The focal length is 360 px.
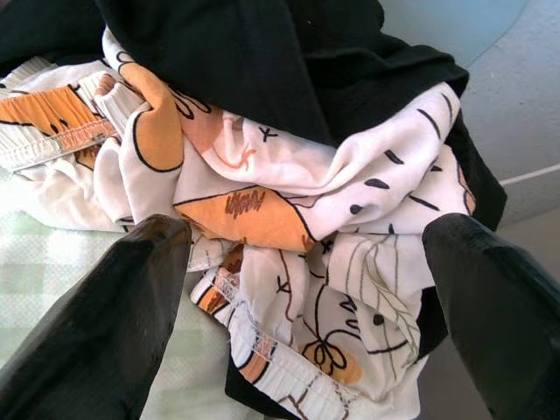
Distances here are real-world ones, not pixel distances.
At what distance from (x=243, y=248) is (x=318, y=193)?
1.39 inches

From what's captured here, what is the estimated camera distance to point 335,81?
12.7 centimetres

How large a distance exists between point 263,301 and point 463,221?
70mm

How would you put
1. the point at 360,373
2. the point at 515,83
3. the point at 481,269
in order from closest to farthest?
the point at 481,269 → the point at 360,373 → the point at 515,83

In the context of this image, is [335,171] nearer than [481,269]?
No

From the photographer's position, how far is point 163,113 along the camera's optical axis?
12.1 centimetres

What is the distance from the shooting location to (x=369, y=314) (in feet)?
0.411

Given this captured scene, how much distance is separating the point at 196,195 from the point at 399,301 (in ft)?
0.269

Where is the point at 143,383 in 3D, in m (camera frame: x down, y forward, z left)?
(0.037, 0.074, 0.028)

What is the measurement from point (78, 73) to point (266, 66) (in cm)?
7.6

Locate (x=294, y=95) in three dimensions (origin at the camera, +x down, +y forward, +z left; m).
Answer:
(-0.039, 0.123, -0.005)

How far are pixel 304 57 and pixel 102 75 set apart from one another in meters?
0.073

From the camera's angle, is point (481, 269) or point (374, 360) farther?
point (374, 360)

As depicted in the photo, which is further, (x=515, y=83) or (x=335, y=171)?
(x=515, y=83)

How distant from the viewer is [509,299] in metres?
0.065

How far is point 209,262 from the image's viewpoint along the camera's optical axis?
0.443ft

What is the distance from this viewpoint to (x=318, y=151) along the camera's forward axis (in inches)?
5.13

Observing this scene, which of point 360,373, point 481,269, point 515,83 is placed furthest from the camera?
point 515,83

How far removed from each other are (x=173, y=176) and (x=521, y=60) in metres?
0.648

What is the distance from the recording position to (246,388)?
131 mm

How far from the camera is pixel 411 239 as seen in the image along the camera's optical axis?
0.124 meters

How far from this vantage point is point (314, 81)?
0.126m

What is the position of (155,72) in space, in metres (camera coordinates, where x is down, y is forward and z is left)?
(-0.050, 0.130, 0.046)
